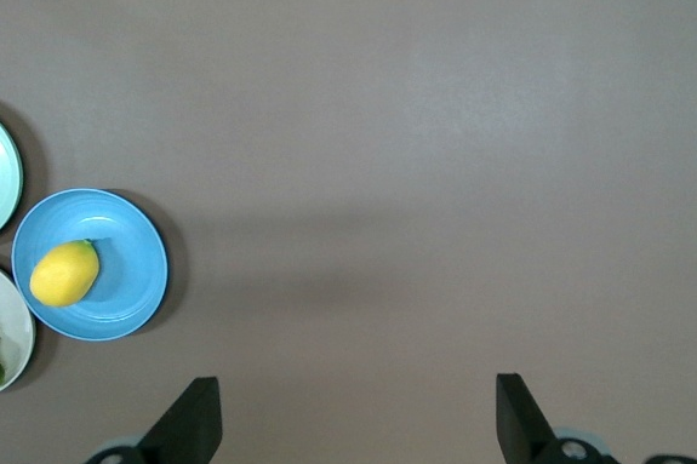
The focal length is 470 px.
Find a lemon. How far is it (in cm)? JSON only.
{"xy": [64, 273], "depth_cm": 56.2}
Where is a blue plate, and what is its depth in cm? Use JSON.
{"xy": [127, 281], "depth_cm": 61.6}
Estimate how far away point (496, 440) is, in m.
0.638
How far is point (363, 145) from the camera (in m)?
0.591
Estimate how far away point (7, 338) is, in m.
0.633
